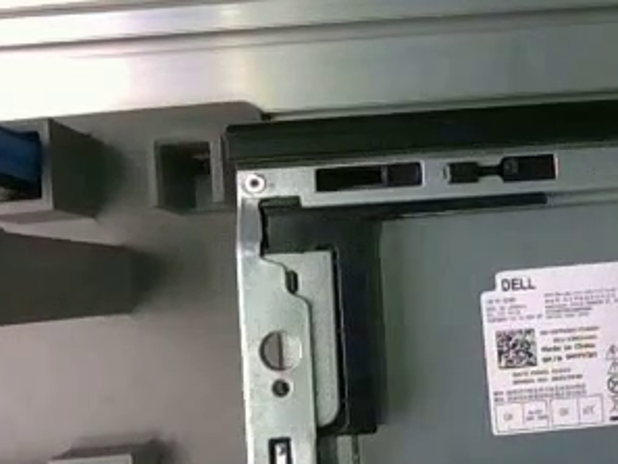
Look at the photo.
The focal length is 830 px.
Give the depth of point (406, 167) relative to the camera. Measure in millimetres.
207 millimetres

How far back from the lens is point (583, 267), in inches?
8.2 inches

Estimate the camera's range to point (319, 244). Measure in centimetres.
20.7 centimetres

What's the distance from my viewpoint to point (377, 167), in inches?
8.2 inches

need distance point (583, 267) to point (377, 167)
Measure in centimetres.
6.0 centimetres

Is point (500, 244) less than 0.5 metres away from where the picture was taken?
Yes

